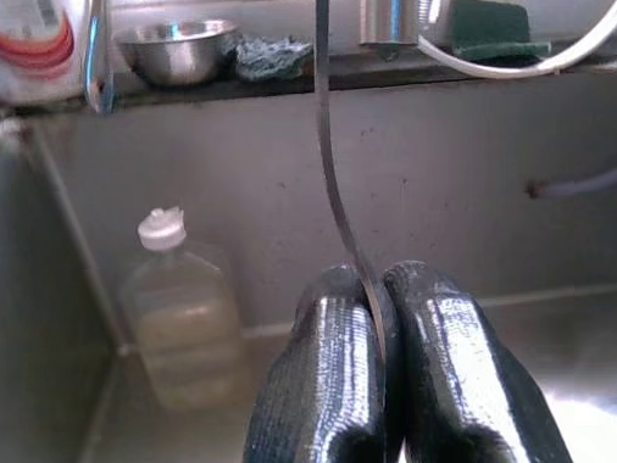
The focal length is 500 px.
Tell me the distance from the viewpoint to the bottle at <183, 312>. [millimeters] Approximately 367 mm
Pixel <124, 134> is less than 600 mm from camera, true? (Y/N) Y
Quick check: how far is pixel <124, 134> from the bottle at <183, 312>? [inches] Approximately 5.3 in
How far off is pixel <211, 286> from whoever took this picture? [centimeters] Approximately 37.0 cm
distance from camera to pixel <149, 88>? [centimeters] Approximately 36.0 cm
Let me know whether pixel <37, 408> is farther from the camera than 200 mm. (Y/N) Y
